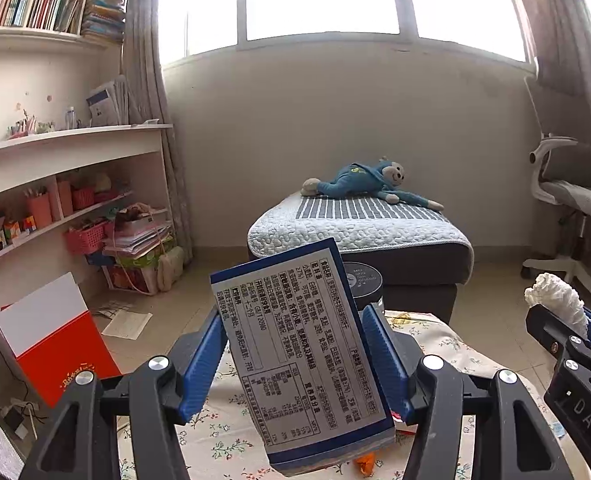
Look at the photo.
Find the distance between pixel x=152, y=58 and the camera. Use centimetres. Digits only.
90.9
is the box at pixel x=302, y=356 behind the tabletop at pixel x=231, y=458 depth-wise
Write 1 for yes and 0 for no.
0
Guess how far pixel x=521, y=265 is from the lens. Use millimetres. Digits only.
1077
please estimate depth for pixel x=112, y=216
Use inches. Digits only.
40.1
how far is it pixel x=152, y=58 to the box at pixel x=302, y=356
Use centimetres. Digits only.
136.2
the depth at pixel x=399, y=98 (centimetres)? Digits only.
100.3
